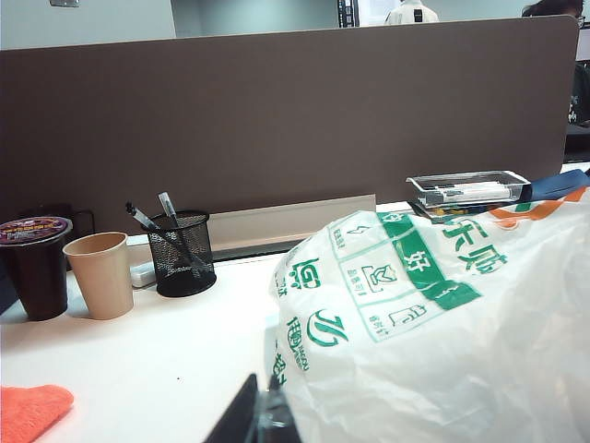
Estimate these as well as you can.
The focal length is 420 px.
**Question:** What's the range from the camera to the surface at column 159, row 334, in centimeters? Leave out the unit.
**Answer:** 49

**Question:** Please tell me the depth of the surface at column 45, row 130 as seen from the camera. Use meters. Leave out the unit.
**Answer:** 0.67

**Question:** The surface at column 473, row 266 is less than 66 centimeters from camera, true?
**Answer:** yes

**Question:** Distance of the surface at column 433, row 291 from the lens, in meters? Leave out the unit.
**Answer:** 0.27

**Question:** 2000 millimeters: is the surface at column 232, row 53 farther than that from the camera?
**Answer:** no

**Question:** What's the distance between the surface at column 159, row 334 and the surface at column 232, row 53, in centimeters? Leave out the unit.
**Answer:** 45

